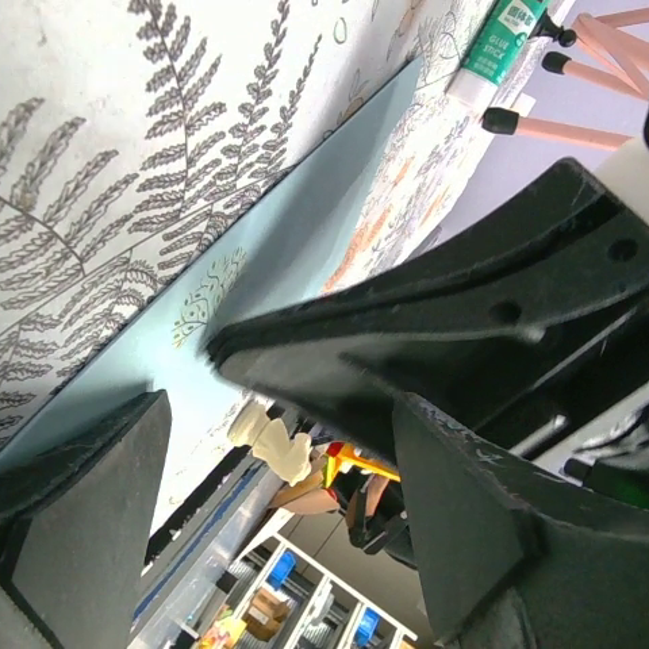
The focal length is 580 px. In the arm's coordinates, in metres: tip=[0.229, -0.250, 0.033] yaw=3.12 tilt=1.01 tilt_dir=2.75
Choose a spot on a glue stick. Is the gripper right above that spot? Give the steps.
Glue stick: pixel (492, 53)
Where the gripper would land: (187, 346)
Gap right in the picture: about 0.194 m
Gap up in the picture: about -0.044 m (as if seen from straight overhead; perspective puts the point's pixel above the landing spot)
Picture right, in the arm's axes = (cos(yaw), sin(yaw)) = (cos(3.12), sin(3.12)) = (-1.000, 0.022)
Picture up, in the arm's axes = (-sin(yaw), cos(yaw)) = (-0.022, -1.000)
Move = gap right * picture right + gap up * picture up = 0.194 * (-1.000, 0.022) + (-0.044) * (-0.022, -1.000) = (-0.193, 0.048) m
Target = tip + move = (0.229, -0.250) + (-0.193, 0.048) = (0.036, -0.202) m
Distance to move = sqrt((-0.193)^2 + 0.048^2) = 0.199 m
Lined up (within 0.02 m)? 0.199 >= 0.02, so no
